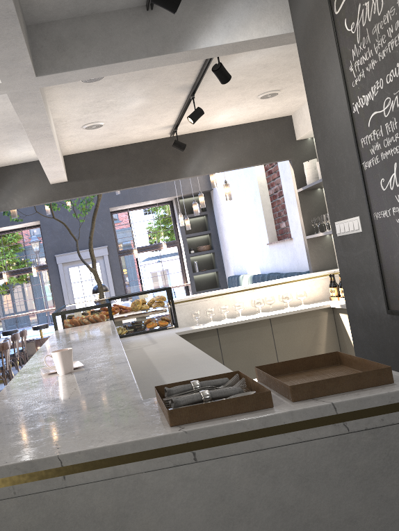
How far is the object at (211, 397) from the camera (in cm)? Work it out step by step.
Opposite edges: (170, 402), (241, 388)
True span ≈ 18.0 cm
Apparent span = √((241 − 170)² + (402 − 388)²) = 72 px
Focal length ≈ 620 px
Distance from the camera = focal length × true span / apparent span = 620 × 18.0 / 72 = 155.0 cm
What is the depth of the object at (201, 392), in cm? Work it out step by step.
Opposite edges: (163, 398), (246, 383)
True span ≈ 20.6 cm
Apparent span = √((246 − 163)² + (398 − 383)²) = 84 px
Distance from the camera = focal length × true span / apparent span = 620 × 20.6 / 84 = 152.0 cm
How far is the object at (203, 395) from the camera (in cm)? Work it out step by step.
Opposite edges: (170, 403), (244, 388)
True span ≈ 18.3 cm
Apparent span = √((244 − 170)² + (403 − 388)²) = 76 px
Distance from the camera = focal length × true span / apparent span = 620 × 18.3 / 76 = 149.3 cm
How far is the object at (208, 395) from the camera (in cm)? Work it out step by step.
Opposite edges: (170, 402), (245, 387)
True span ≈ 18.6 cm
Apparent span = √((245 − 170)² + (402 − 387)²) = 76 px
Distance from the camera = focal length × true span / apparent span = 620 × 18.6 / 76 = 151.7 cm
